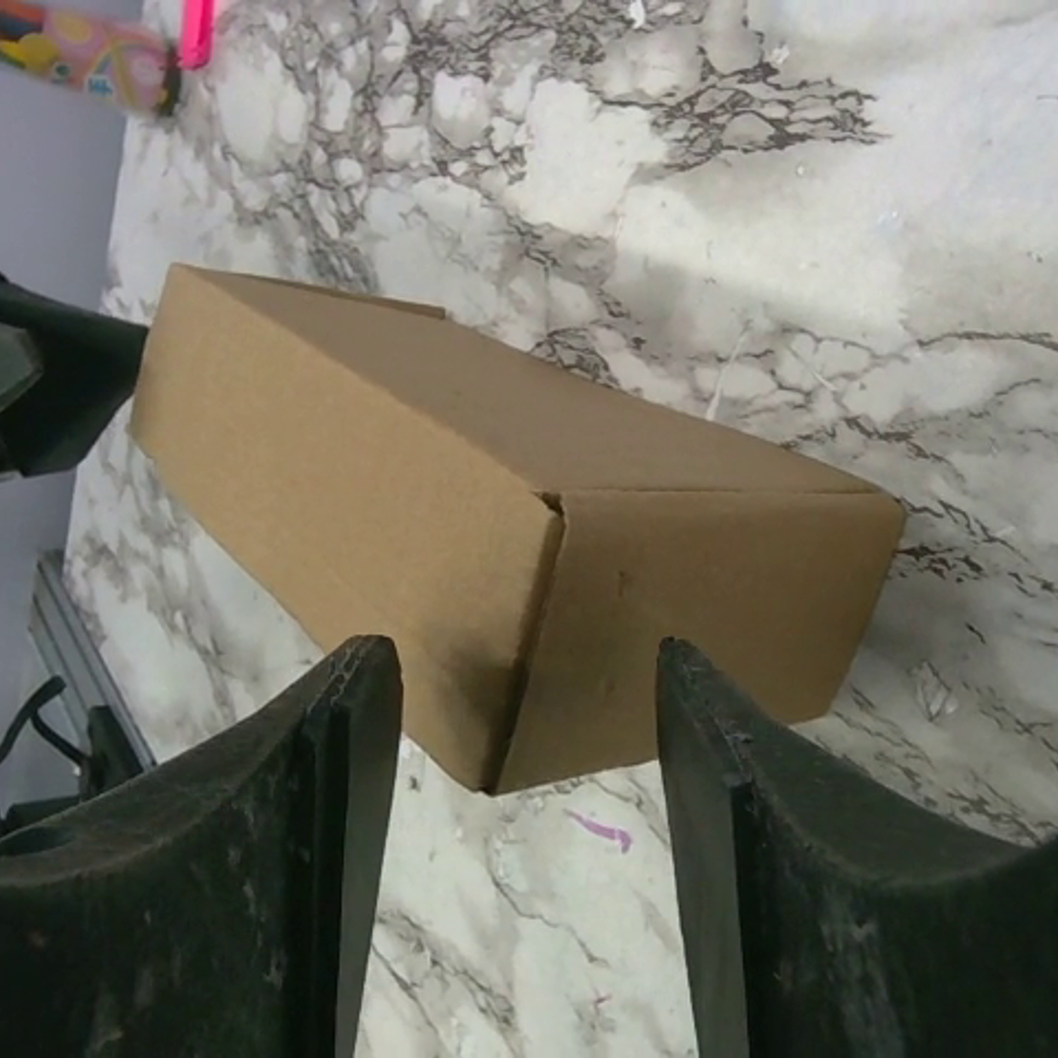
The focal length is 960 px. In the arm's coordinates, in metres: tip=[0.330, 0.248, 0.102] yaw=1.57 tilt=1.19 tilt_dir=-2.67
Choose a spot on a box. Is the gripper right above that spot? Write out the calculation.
Box: at (472, 508)
Going straight down, the gripper lands at: (525, 656)
Gap right in the picture ~ -0.004 m
Gap up in the picture ~ 0.023 m
Picture right, in the arm's axes = (cos(yaw), sin(yaw)) = (cos(1.57), sin(1.57)) = (0.001, 1.000)
Picture up, in the arm's axes = (-sin(yaw), cos(yaw)) = (-1.000, 0.001)
Move = gap right * picture right + gap up * picture up = -0.004 * (0.001, 1.000) + 0.023 * (-1.000, 0.001) = (-0.023, -0.004) m
Target = tip + move = (0.330, 0.248) + (-0.023, -0.004) = (0.307, 0.244) m
Distance to move = sqrt((-0.023)**2 + (-0.004)**2) = 0.023 m
Lined up (within 0.02 m)? 0.023 >= 0.02, so no
